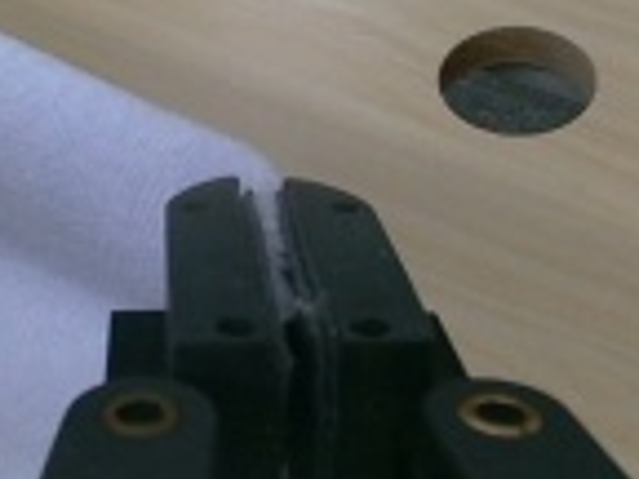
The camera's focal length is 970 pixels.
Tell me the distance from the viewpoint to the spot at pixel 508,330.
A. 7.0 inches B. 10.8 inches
B
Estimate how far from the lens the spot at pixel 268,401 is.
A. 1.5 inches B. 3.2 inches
B
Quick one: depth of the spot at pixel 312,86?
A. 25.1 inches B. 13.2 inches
B
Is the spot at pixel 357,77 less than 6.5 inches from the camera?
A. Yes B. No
B
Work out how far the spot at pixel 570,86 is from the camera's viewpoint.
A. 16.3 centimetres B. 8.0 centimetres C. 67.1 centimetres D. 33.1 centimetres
D
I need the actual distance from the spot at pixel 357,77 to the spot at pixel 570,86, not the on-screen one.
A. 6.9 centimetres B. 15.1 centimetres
A
